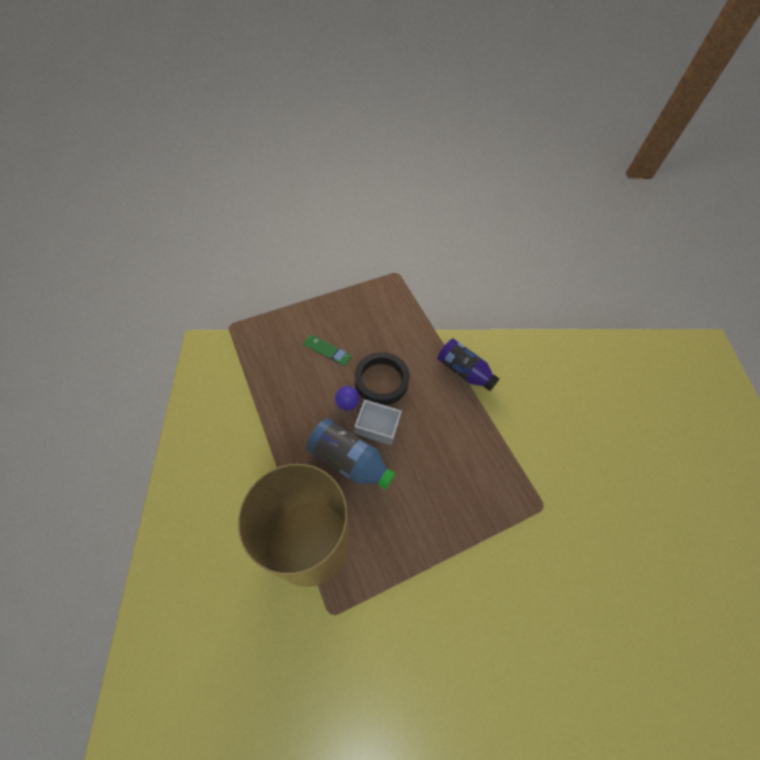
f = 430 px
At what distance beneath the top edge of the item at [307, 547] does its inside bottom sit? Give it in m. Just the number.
0.181
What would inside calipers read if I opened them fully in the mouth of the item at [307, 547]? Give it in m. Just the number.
0.119
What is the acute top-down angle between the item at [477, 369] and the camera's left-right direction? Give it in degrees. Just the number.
42
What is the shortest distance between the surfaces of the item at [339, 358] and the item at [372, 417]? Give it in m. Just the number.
0.094
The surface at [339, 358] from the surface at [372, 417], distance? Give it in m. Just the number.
0.135
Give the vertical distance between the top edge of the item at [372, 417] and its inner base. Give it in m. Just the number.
0.030
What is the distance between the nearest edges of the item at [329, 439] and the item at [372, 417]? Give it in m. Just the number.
0.014
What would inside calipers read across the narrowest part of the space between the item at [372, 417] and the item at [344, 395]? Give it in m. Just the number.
0.010
